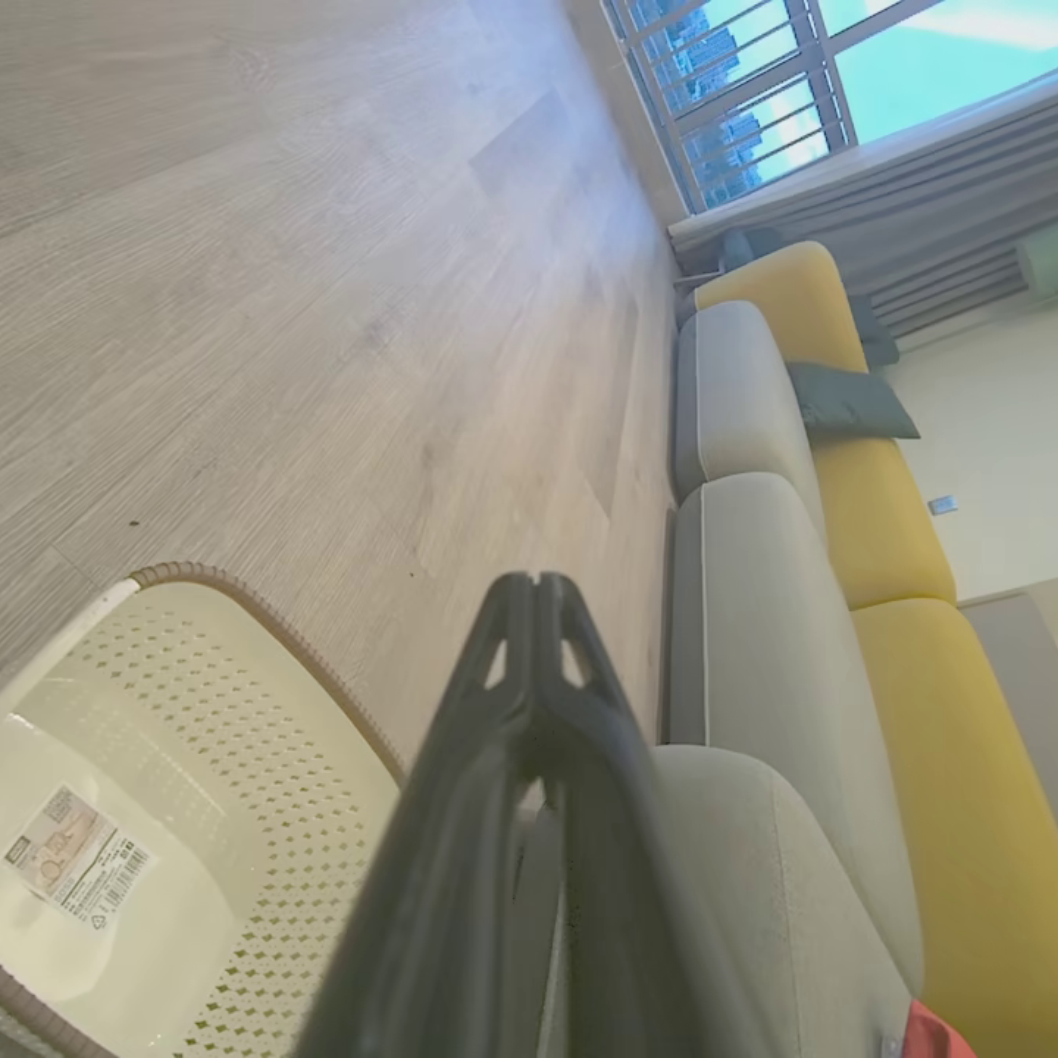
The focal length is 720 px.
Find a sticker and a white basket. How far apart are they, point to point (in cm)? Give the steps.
Sticker: at (78, 861), depth ≈ 45.3 cm
White basket: at (118, 908), depth ≈ 46.3 cm
Offset in the image plane ≈ 4.1 cm
Depth offset = 46.3 − 45.3 = 1.0 cm
Distance = √(offset in the image plane² + depth offset²) = √(4.1² + 1.0²) = 4.2 cm
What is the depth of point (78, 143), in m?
0.638
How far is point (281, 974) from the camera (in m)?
0.487
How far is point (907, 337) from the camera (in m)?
3.971
